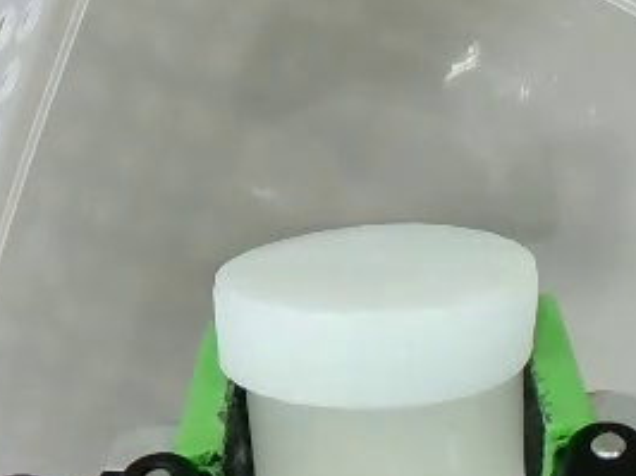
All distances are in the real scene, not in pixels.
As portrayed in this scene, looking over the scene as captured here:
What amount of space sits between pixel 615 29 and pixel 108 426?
135 millimetres

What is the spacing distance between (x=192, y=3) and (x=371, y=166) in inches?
1.75

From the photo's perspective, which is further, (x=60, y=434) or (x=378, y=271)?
(x=60, y=434)

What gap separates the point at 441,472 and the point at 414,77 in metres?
0.07

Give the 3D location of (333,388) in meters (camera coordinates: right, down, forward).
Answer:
(0.002, 0.022, 0.122)

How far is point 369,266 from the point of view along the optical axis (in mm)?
133

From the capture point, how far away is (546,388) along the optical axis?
0.407 feet

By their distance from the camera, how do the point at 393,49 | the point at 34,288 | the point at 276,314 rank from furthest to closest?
the point at 34,288 > the point at 393,49 > the point at 276,314

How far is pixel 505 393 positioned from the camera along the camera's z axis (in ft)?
0.42

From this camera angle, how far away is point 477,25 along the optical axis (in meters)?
0.15

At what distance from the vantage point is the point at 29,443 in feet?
0.62

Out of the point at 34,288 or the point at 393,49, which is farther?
the point at 34,288

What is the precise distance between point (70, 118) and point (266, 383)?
0.07 m

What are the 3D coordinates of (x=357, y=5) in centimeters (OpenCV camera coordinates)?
(0.7, -4.0, 14.8)

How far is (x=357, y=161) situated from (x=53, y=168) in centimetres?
5.8

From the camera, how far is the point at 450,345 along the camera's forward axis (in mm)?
121

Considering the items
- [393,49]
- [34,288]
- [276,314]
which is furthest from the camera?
[34,288]

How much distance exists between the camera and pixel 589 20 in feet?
0.49

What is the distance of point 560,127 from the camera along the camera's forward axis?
158mm

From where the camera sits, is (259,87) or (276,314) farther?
(259,87)

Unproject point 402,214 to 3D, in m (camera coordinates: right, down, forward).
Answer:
(0.016, -0.004, 0.165)

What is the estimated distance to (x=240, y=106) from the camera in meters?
0.16

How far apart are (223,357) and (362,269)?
0.085ft
